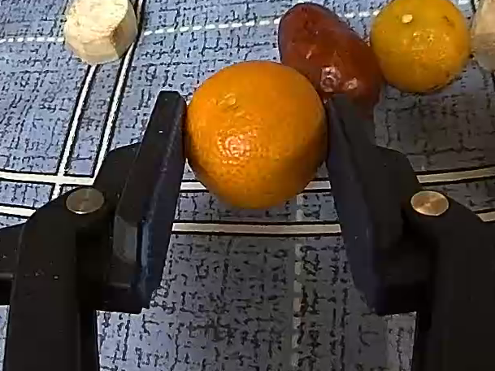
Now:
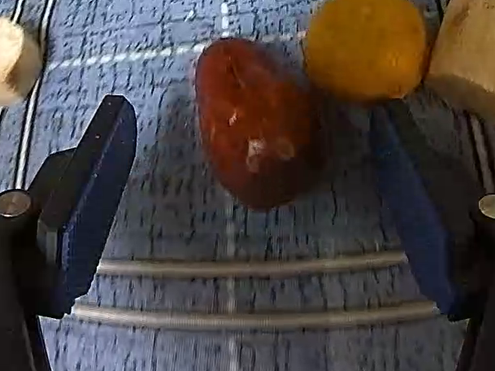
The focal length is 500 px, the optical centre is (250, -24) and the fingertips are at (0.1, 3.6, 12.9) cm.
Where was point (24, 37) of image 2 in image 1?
[128, 5]
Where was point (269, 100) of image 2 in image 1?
[339, 41]
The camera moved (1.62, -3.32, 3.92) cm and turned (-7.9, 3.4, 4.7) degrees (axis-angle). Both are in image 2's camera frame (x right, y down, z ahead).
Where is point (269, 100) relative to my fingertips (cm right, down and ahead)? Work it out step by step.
Match in image 1: (339, 41)
Lens distortion: small
Corrected for the turn = (339, 41) rotated by (7.9, -3.4, -4.7) degrees = (310, -35)
Shift in y = -35 - 100 = -135 px
Pixels from centre = -35 - (-24) = -11 px
Depth = (focal length * move down - pixels from centre * move ahead) / shift = (500 * (-3.32) - (-11) * 3.92) / (-135) = (-1660 - (-43.12)) / (-135) = -1616.88 / (-135) = 12.0 cm
Right of the camera = (x - centre x) * depth / focal length = (269 - 250) * 12.0 / 500 = 0.5 cm
Down from the camera = (y - centre y) * depth / focal length = (100 - (-24)) * 12.0 / 500 = 3.0 cm
Offset = (right, down, depth) - fingertips = (0.5, 3.0, 12.0) - (0.1, 3.6, 12.9) = (0.4, -0.6, -0.9) cm
Between the fingers? yes
